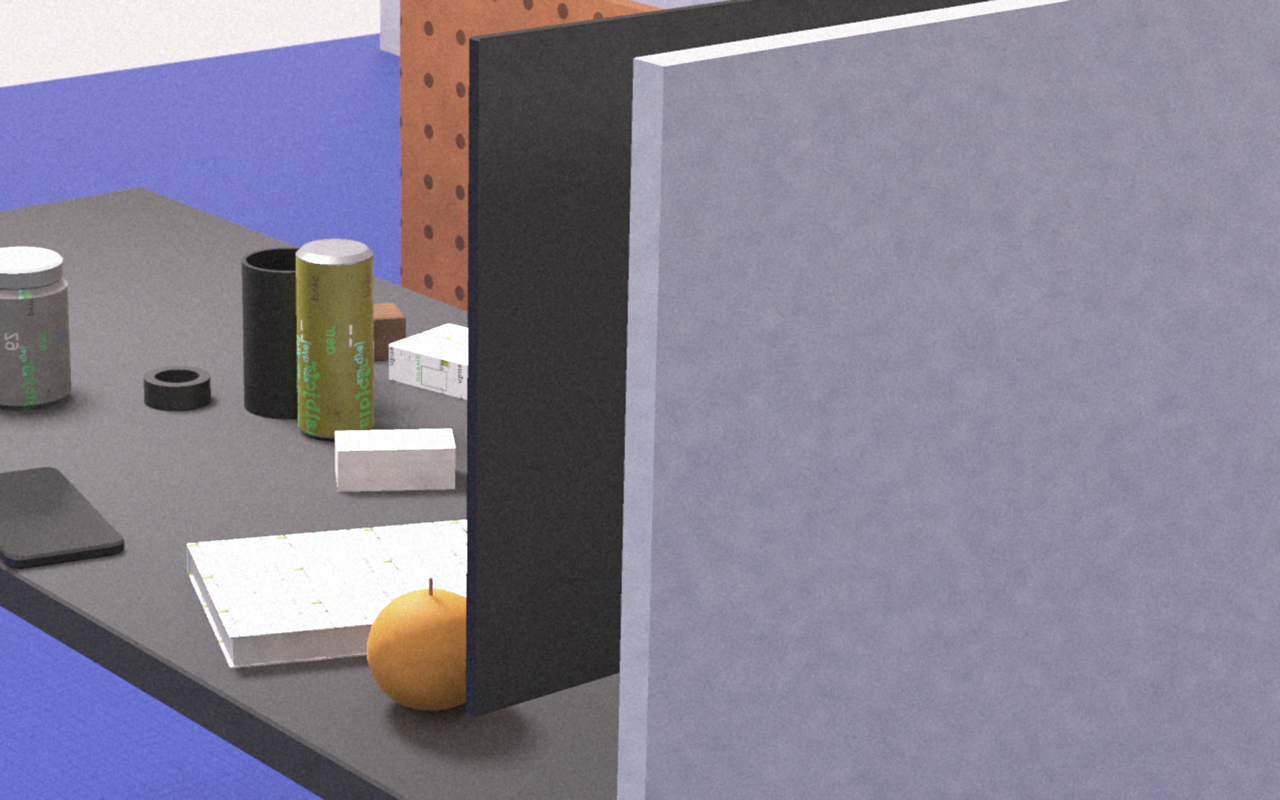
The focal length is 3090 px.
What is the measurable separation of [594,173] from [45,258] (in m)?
0.811

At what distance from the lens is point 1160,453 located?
1640 millimetres

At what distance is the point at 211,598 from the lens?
1.831 m

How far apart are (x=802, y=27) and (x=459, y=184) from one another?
140.9 cm

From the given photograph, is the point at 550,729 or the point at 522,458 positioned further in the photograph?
the point at 550,729

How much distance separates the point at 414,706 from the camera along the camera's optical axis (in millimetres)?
1714

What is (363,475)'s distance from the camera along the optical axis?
6.762ft

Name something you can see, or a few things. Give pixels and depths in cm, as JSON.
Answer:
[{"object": "can", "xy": [335, 338], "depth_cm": 212.9}, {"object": "phone", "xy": [50, 521], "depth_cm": 197.5}]

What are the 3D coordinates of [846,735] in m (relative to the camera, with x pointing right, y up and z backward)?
(0.102, -0.166, -1.530)

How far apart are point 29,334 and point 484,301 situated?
797 mm

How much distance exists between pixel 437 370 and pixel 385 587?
0.430 m

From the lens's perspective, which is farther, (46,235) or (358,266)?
(46,235)

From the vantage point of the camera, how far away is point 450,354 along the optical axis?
2.261m

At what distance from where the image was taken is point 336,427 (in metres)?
2.150

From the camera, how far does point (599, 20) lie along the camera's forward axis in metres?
1.476

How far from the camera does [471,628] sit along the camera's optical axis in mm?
1524

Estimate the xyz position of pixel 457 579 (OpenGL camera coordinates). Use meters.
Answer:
(-0.110, -0.108, -1.865)
